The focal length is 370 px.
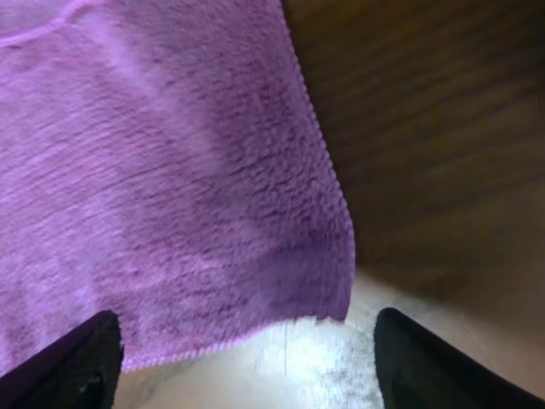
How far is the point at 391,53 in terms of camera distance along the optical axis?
102mm

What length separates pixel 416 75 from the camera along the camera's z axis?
0.102m

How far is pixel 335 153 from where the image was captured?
0.359 feet

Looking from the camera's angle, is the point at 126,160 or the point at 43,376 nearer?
the point at 43,376

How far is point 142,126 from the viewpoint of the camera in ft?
0.392

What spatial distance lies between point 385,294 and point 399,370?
31 mm

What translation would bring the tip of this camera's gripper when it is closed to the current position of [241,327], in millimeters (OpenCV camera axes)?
(-3, 8, 31)

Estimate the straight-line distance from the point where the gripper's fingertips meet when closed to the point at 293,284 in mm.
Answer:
29

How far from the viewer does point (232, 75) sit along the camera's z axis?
0.112 m

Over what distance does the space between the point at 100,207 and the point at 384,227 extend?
0.314 feet

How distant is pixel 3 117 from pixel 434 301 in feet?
0.530

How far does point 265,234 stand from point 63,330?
0.095m

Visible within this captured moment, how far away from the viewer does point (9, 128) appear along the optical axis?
13.0 centimetres

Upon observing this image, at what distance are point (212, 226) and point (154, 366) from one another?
62 millimetres

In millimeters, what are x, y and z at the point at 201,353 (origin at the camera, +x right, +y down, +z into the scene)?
(-26, 53, 130)

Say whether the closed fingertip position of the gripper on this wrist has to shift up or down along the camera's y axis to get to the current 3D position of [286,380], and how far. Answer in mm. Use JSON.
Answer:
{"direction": "down", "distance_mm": 25}

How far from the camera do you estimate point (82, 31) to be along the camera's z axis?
0.115 metres

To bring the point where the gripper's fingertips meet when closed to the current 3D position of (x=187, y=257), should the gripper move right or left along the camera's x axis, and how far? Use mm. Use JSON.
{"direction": "left", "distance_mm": 21}

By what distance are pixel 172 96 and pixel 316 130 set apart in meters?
0.047

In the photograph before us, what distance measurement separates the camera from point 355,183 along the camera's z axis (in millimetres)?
110

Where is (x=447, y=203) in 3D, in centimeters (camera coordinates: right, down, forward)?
(4.8, 0.0, 10.5)

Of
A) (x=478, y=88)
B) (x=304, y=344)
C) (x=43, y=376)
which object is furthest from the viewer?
(x=304, y=344)

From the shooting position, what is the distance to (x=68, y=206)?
0.425 feet

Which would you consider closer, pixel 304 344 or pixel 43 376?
pixel 43 376

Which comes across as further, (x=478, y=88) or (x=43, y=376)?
(x=478, y=88)

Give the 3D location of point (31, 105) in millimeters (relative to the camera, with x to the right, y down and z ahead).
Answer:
(-88, -36, 126)

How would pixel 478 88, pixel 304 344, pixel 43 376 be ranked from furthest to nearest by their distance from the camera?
pixel 304 344 > pixel 478 88 > pixel 43 376
